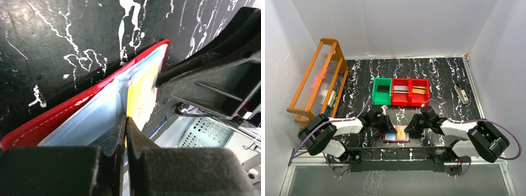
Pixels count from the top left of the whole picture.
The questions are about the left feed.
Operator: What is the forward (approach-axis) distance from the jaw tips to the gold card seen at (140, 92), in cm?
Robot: About 2.1 centimeters.
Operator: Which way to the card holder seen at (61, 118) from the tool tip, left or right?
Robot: Left.
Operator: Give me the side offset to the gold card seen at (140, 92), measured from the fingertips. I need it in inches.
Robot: Right by 0.6 inches.
